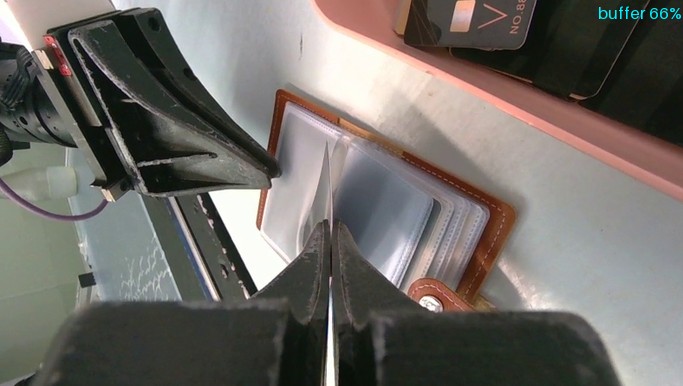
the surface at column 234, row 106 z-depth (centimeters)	28.3
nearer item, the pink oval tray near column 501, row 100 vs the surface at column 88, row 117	pink oval tray near column 501, row 100
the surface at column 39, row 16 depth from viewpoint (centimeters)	18.0
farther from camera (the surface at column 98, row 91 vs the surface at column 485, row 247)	surface at column 98, row 91
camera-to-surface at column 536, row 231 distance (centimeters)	14.0
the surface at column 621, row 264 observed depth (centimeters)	12.2
